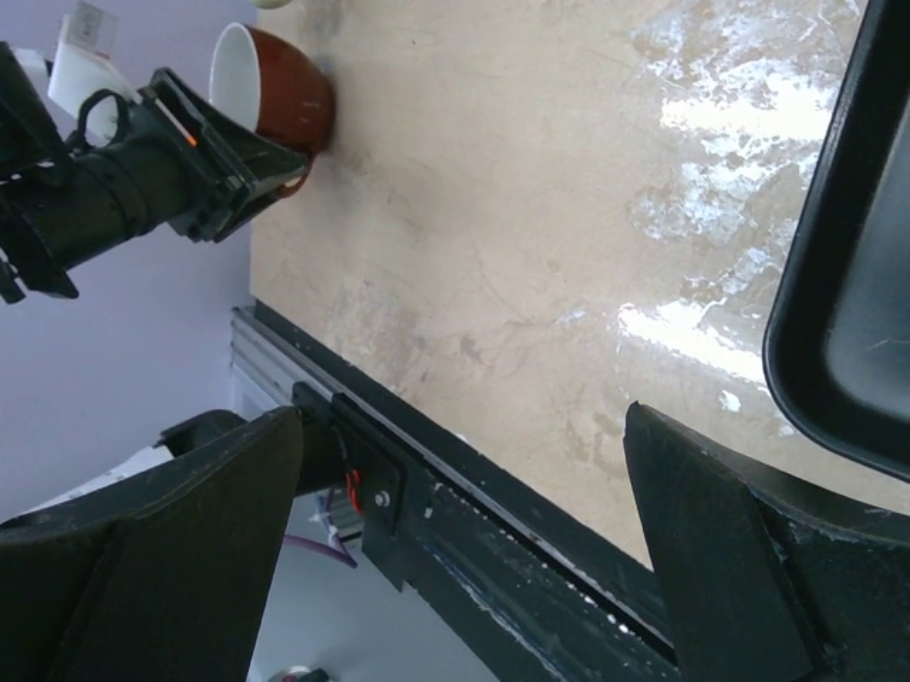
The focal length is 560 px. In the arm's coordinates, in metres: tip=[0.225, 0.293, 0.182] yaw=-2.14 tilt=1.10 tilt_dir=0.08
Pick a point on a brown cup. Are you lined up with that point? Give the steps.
Brown cup: pixel (266, 85)
Where the gripper would land if lowered straight down: (740, 368)
Offset right in the picture ≈ -0.323 m
Offset up in the picture ≈ 0.196 m
Picture right, in the arm's axes = (cos(yaw), sin(yaw)) = (cos(-2.14), sin(-2.14)) = (-0.539, -0.842)
Picture up, in the arm's axes = (-sin(yaw), cos(yaw)) = (0.842, -0.539)
Move = offset right · picture right + offset up · picture up = -0.323 · (-0.539, -0.842) + 0.196 · (0.842, -0.539) = (0.339, 0.166) m
Goal = tip + move = (0.225, 0.293) + (0.339, 0.166) = (0.564, 0.459) m
Length of the move = √(0.339² + 0.166²) = 0.377 m
Lined up (within 0.02 m)? 0.377 ≥ 0.02, so no
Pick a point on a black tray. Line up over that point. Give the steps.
Black tray: pixel (839, 327)
Where the gripper would land if lowered straight down: (740, 368)
Offset right in the picture ≈ 0.039 m
Offset up in the picture ≈ 0.020 m
Picture right, in the arm's axes = (cos(yaw), sin(yaw)) = (cos(-2.14), sin(-2.14)) = (-0.539, -0.842)
Picture up, in the arm's axes = (-sin(yaw), cos(yaw)) = (0.842, -0.539)
Move = offset right · picture right + offset up · picture up = 0.039 · (-0.539, -0.842) + 0.020 · (0.842, -0.539) = (-0.004, -0.044) m
Goal = tip + move = (0.225, 0.293) + (-0.004, -0.044) = (0.221, 0.249) m
Length of the move = √((-0.004)² + (-0.044)²) = 0.044 m
Already lined up (within 0.02 m)? 0.044 ≥ 0.02, so no
